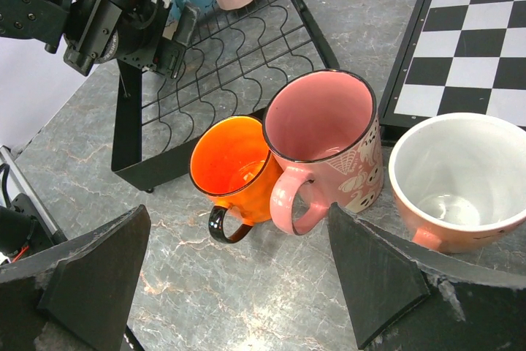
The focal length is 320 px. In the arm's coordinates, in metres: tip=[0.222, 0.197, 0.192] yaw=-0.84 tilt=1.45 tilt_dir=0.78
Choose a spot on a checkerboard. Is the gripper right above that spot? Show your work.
Checkerboard: pixel (475, 67)
Where the gripper would land: (318, 289)
Offset right in the image: about 0.177 m
Offset up in the image: about 0.172 m
Image right, in the arm's axes = (cos(yaw), sin(yaw)) = (cos(-0.84), sin(-0.84)) = (0.667, -0.745)
Image up, in the arm's axes = (-sin(yaw), cos(yaw)) = (0.745, 0.667)
Move = offset right * image right + offset up * image up = 0.177 * (0.667, -0.745) + 0.172 * (0.745, 0.667) = (0.246, -0.017) m
Goal = tip + move = (0.222, 0.197) + (0.246, -0.017) = (0.468, 0.180) m
Distance to move = sqrt(0.246^2 + (-0.017)^2) = 0.247 m
Lined up (within 0.02 m)? 0.247 >= 0.02, so no
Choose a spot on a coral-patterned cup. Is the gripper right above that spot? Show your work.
Coral-patterned cup: pixel (469, 164)
Where the gripper would land: (318, 289)
Offset right in the image: about 0.135 m
Offset up in the image: about 0.067 m
Image right, in the arm's axes = (cos(yaw), sin(yaw)) = (cos(-0.84), sin(-0.84)) = (0.667, -0.745)
Image up, in the arm's axes = (-sin(yaw), cos(yaw)) = (0.745, 0.667)
Move = offset right * image right + offset up * image up = 0.135 * (0.667, -0.745) + 0.067 * (0.745, 0.667) = (0.140, -0.056) m
Goal = tip + move = (0.222, 0.197) + (0.140, -0.056) = (0.362, 0.141) m
Distance to move = sqrt(0.140^2 + (-0.056)^2) = 0.151 m
Lined up (within 0.02 m)? 0.151 >= 0.02, so no
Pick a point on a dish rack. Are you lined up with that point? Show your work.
Dish rack: pixel (261, 44)
Where the gripper would land: (318, 289)
Offset right in the image: about -0.035 m
Offset up in the image: about 0.349 m
Image right, in the arm's axes = (cos(yaw), sin(yaw)) = (cos(-0.84), sin(-0.84)) = (0.667, -0.745)
Image up, in the arm's axes = (-sin(yaw), cos(yaw)) = (0.745, 0.667)
Move = offset right * image right + offset up * image up = -0.035 * (0.667, -0.745) + 0.349 * (0.745, 0.667) = (0.237, 0.259) m
Goal = tip + move = (0.222, 0.197) + (0.237, 0.259) = (0.459, 0.456) m
Distance to move = sqrt(0.237^2 + 0.259^2) = 0.351 m
Lined up (within 0.02 m)? 0.351 >= 0.02, so no
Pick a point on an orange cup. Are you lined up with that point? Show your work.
Orange cup: pixel (234, 172)
Where the gripper would land: (318, 289)
Offset right in the image: about -0.071 m
Offset up in the image: about 0.127 m
Image right, in the arm's axes = (cos(yaw), sin(yaw)) = (cos(-0.84), sin(-0.84)) = (0.667, -0.745)
Image up, in the arm's axes = (-sin(yaw), cos(yaw)) = (0.745, 0.667)
Move = offset right * image right + offset up * image up = -0.071 * (0.667, -0.745) + 0.127 * (0.745, 0.667) = (0.047, 0.138) m
Goal = tip + move = (0.222, 0.197) + (0.047, 0.138) = (0.269, 0.335) m
Distance to move = sqrt(0.047^2 + 0.138^2) = 0.146 m
Lined up (within 0.02 m)? 0.146 >= 0.02, so no
